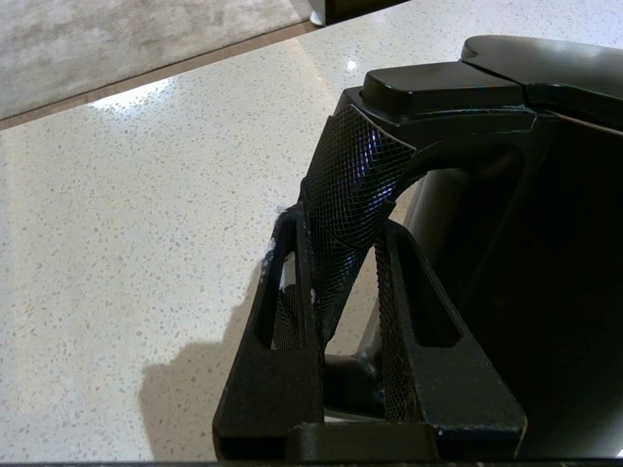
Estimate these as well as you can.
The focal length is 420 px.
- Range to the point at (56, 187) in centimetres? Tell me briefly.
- I'd say 36.3cm.
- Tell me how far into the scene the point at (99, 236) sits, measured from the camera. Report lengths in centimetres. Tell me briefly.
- Roughly 33.6cm from the viewpoint.
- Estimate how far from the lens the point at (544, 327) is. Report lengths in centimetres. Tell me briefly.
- Its depth is about 12.6cm.
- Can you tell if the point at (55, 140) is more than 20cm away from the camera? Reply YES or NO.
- YES
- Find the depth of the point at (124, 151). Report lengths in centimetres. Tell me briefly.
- The camera is 38.1cm from the point at (124, 151).
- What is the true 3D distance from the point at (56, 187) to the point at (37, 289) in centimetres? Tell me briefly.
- I get 9.6cm.
